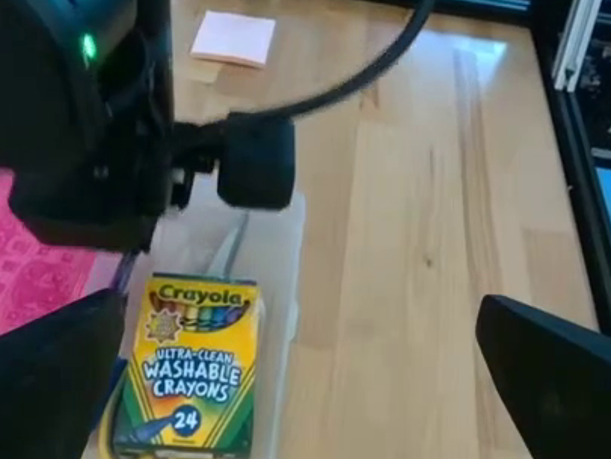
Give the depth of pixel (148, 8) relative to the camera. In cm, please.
About 18.5 centimeters from the camera.
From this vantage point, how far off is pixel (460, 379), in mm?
The camera is 334 millimeters from pixel (460, 379).
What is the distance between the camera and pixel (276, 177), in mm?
Around 249 millimeters.
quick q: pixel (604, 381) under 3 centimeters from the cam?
No
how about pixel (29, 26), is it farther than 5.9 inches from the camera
No
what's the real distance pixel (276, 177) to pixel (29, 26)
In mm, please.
About 146 millimeters apart.
